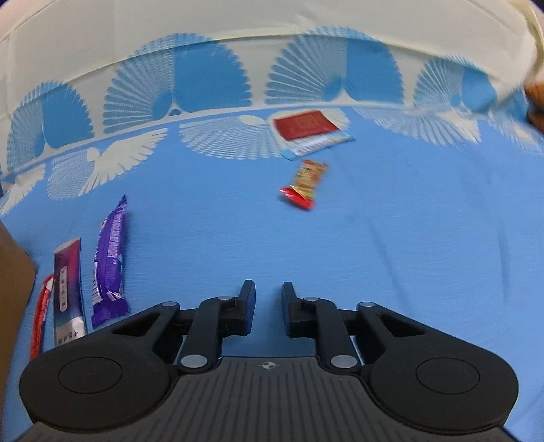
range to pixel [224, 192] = 256 mm
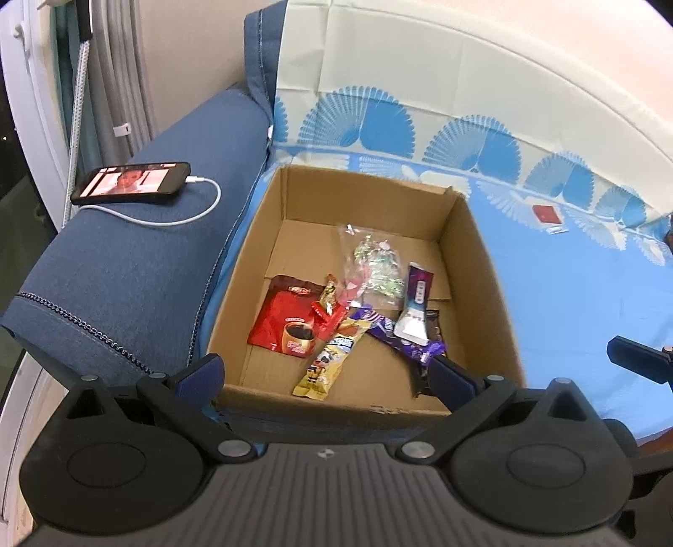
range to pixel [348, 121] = 651 mm
